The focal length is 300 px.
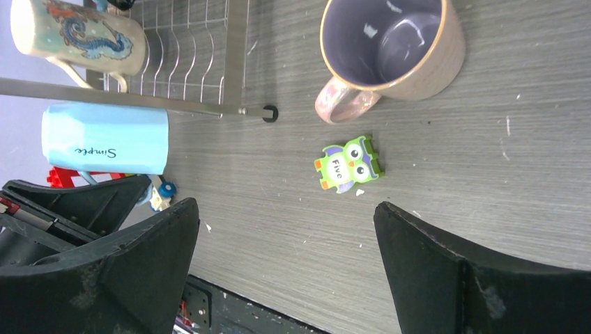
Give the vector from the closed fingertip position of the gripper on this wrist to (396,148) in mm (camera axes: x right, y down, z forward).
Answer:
(113, -41, 167)

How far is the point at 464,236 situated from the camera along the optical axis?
0.288 m

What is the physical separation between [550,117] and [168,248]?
11.67 inches

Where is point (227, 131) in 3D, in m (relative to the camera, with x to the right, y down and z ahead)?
(-0.097, -0.060, 0.456)

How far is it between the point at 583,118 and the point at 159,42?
575 millimetres

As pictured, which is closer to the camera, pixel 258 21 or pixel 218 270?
pixel 258 21

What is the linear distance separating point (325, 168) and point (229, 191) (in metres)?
0.185

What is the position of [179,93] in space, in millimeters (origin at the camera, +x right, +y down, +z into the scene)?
(-191, -131, 511)

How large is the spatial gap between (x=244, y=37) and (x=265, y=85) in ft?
0.231

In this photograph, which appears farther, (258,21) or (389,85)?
(258,21)

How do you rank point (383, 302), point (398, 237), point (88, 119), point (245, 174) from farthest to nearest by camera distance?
1. point (245, 174)
2. point (383, 302)
3. point (88, 119)
4. point (398, 237)

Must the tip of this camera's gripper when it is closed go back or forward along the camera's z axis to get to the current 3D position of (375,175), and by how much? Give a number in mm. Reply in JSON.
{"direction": "forward", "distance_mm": 163}

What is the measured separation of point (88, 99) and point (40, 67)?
0.569 meters

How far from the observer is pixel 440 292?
86 millimetres

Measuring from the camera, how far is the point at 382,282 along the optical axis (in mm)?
342

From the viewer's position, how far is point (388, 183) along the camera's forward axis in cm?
32.5

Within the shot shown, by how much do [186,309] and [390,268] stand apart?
54.2 centimetres

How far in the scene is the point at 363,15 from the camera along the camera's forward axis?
0.243 metres

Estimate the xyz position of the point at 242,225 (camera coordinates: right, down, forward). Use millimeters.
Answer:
(-76, 84, 462)

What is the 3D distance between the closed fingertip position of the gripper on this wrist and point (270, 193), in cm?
27.4

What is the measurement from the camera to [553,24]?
23.5 cm

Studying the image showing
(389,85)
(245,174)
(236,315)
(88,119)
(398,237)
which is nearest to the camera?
(398,237)

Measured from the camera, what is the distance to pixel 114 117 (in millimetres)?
302

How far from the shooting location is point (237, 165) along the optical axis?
1.485ft

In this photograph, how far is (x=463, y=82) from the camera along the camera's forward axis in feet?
0.900

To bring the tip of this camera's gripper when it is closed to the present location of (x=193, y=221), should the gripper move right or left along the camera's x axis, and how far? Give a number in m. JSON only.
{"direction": "left", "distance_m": 0.043}

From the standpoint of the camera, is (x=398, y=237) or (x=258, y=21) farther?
(x=258, y=21)
